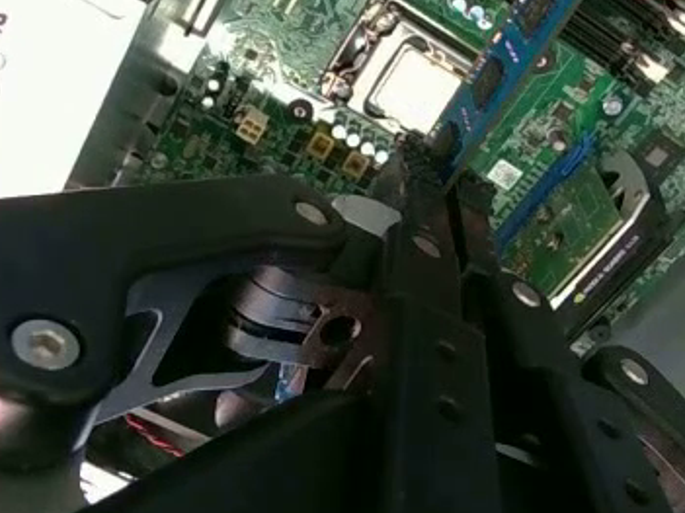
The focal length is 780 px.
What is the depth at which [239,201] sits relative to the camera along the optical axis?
0.11 meters

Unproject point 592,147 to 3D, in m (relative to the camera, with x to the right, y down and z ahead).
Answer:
(0.110, -0.048, 0.337)

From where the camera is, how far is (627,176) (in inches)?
11.71

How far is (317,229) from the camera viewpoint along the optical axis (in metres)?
0.11

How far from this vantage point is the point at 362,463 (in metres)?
0.08

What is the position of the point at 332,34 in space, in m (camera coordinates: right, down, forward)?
(-0.004, -0.093, 0.324)

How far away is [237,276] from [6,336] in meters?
0.04

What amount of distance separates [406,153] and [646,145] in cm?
21.4

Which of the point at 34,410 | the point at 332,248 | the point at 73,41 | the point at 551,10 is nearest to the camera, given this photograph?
the point at 34,410

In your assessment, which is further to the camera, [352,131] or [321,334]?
[352,131]

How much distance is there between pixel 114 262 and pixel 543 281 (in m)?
0.25

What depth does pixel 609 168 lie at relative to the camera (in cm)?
31.2

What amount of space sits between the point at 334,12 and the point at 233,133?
72 millimetres

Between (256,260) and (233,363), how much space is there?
18 millimetres

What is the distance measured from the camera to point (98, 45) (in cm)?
18.6

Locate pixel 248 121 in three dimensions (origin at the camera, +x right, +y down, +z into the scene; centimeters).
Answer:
(-4.0, -5.8, 33.4)

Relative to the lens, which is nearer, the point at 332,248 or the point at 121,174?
the point at 332,248

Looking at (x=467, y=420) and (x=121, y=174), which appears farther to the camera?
(x=121, y=174)

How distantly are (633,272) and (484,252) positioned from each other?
10.03 inches

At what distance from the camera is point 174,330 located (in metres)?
0.10

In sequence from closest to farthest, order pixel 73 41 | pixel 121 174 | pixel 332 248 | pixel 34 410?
pixel 34 410 → pixel 332 248 → pixel 73 41 → pixel 121 174

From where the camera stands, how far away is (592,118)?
1.099 feet

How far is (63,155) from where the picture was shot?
203 millimetres
